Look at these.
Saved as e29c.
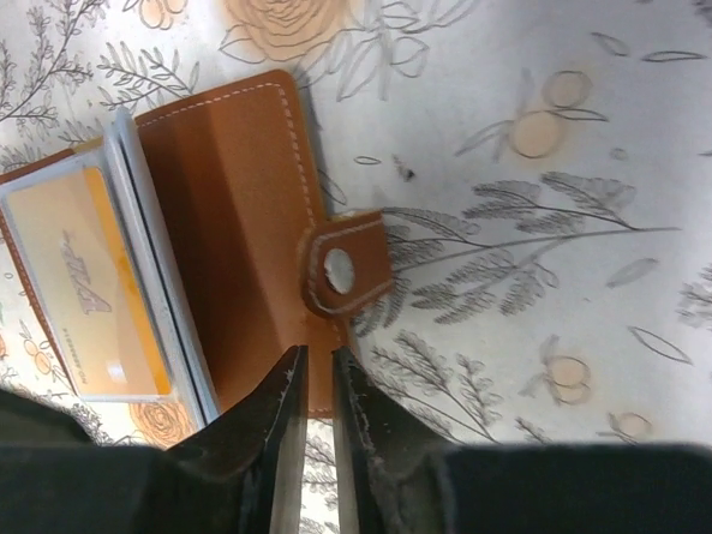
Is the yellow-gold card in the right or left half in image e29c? left
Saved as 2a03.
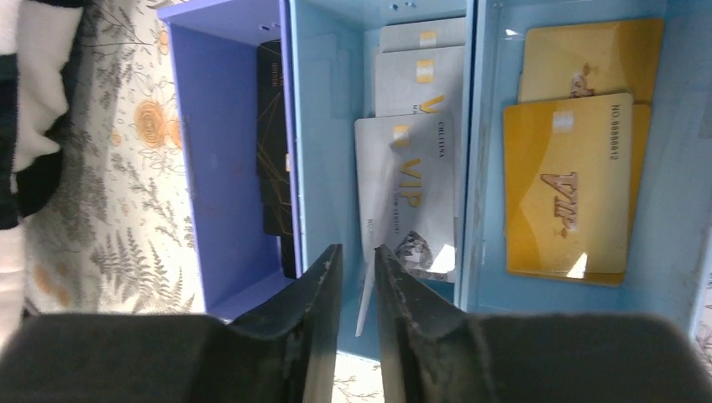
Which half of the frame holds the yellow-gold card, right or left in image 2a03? right
